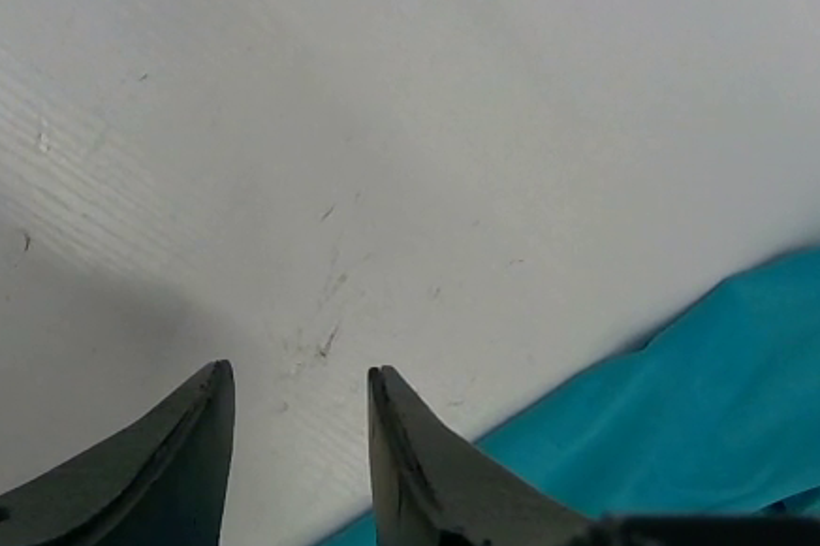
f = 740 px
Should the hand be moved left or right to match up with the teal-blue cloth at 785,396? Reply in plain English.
To grasp the teal-blue cloth at 785,396, the jaws have to slide right.

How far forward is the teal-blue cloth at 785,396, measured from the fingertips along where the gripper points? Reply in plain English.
The along-axis distance from the fingertips to the teal-blue cloth at 785,396 works out to 10.2 centimeters.

